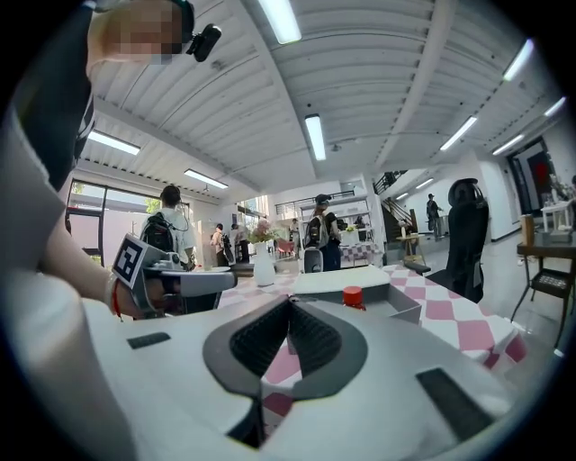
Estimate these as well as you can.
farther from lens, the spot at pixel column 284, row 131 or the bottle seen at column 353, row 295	spot at pixel column 284, row 131
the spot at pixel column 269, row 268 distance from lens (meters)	0.63
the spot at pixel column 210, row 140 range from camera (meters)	2.08
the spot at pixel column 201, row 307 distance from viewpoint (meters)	0.16
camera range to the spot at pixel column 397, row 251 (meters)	3.26
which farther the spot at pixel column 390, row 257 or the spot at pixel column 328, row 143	spot at pixel column 390, row 257
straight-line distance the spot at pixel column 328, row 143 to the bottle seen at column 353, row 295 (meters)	3.15
